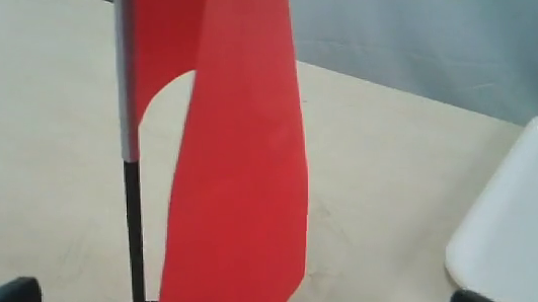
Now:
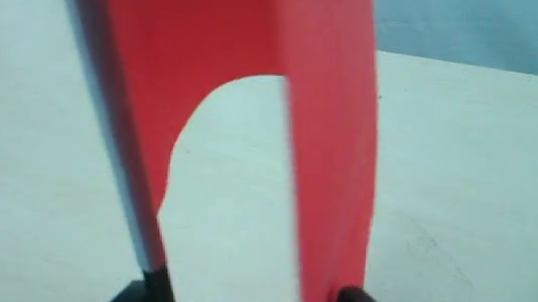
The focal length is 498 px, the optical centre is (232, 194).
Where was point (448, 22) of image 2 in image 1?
[381, 49]
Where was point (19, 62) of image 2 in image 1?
out of view
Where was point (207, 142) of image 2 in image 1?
[159, 122]
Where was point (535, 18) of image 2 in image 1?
[453, 54]
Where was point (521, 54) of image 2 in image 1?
[439, 84]
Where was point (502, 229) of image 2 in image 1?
[379, 207]
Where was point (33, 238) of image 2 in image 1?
[4, 184]
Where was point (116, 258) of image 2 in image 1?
[75, 205]
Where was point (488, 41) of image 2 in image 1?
[413, 69]
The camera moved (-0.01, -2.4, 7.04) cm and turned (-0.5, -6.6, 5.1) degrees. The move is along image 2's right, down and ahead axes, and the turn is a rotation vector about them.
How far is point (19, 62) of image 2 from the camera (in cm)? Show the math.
Match in image 1: out of view, so can't triangulate
Estimated depth ≈ 50.1 cm
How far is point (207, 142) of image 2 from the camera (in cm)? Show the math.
Match in image 1: (159, 122)
Lens distortion: small
With the camera's turn undone = (159, 122) rotated by (0.5, 6.6, -5.1) degrees = (211, 123)
Shift in y = 123 - 142 = -19 px
Pixels from centre = 123 - 194 = -71 px
Depth = (focal length × move down - pixels from centre × move ahead) / shift = (498 × (-2.4) - (-71) × 7.04) / (-19) = (-1195.2 - (-499.84)) / (-19) = -695.36 / (-19) = 36.6 cm
